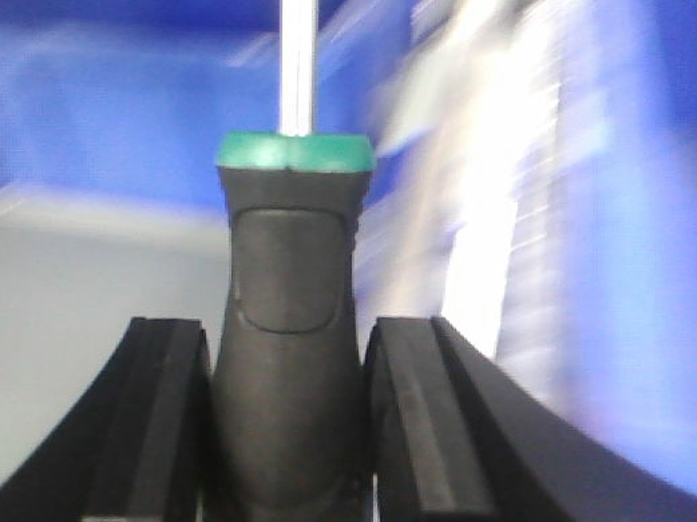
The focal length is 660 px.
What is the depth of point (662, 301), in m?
0.259
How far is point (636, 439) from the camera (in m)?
0.203
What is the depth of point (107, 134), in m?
0.530
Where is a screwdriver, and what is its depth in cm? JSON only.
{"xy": [288, 388], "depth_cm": 9.4}
